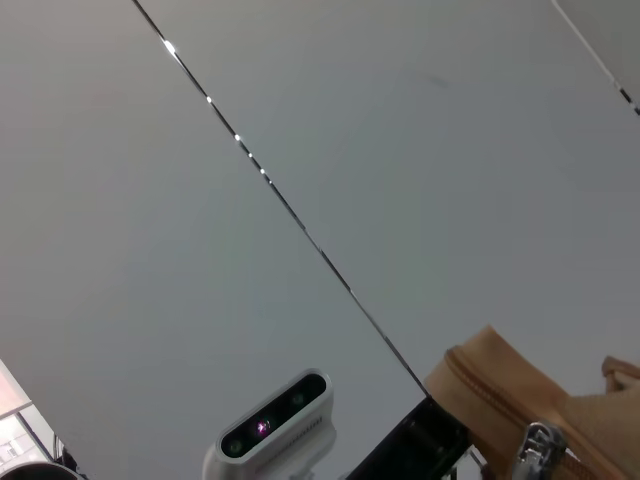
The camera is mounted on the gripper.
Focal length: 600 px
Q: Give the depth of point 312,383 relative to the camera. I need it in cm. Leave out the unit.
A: 47.4
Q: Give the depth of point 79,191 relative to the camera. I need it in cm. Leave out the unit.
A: 73.4
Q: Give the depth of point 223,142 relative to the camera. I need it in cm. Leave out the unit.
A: 73.3
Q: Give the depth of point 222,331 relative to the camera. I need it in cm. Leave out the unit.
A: 73.5
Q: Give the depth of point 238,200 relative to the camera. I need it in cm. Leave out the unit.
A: 73.3
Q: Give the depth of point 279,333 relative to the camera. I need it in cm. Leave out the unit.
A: 73.5
